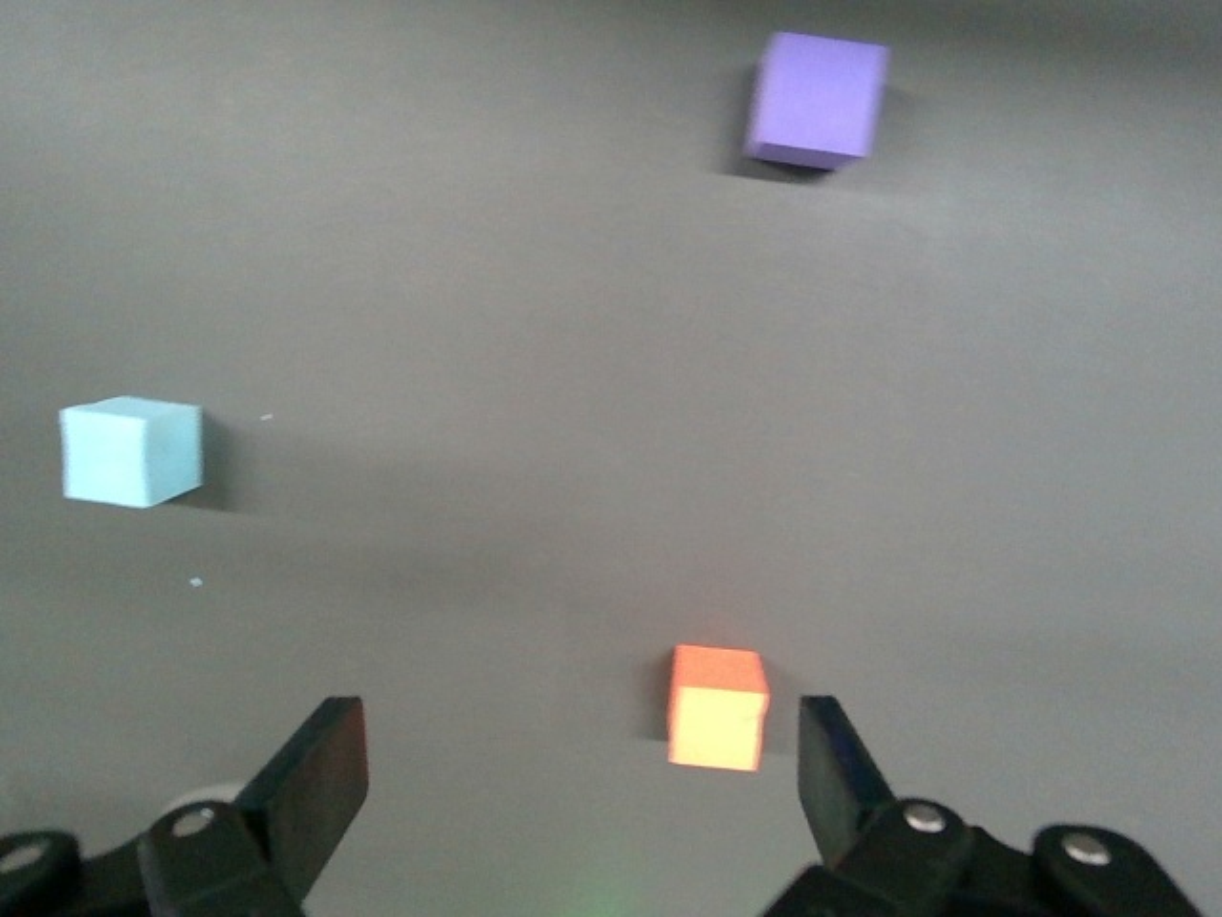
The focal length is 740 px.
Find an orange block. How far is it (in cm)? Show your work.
Pixel: (716, 705)
Opposite edges: (713, 769), (723, 649)
Span in the image = sqrt((723 - 713)^2 + (769 - 649)^2) = 120 px
Real span: about 8.5 cm
Depth = focal length * real span / span in the image = 740 * 8.5 / 120 = 52.4 cm
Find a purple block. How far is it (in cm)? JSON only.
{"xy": [818, 98], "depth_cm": 42.6}
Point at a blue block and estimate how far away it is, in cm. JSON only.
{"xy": [130, 451], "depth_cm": 49.3}
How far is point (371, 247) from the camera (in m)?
0.511
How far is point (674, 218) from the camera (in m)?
0.497
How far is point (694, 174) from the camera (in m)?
0.490
